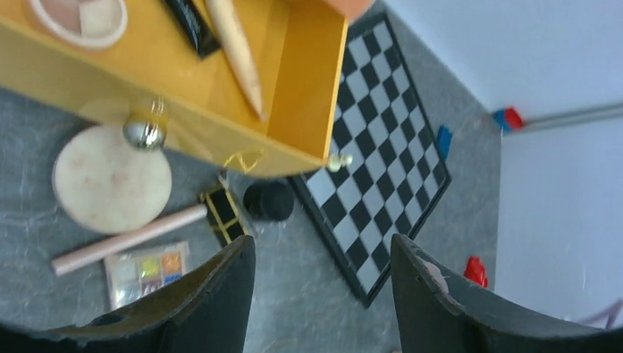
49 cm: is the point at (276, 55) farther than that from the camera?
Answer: No.
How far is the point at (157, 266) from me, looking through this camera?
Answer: 34.3 cm, roughly.
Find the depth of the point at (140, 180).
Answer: Close to 33.3 cm.
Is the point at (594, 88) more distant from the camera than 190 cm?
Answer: No.
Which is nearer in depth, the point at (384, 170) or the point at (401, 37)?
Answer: Going with the point at (384, 170).
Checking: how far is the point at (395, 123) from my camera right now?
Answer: About 58.7 cm.
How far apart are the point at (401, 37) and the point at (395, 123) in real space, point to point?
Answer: About 17.3 cm.
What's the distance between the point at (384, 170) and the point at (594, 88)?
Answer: It's about 55.7 cm.
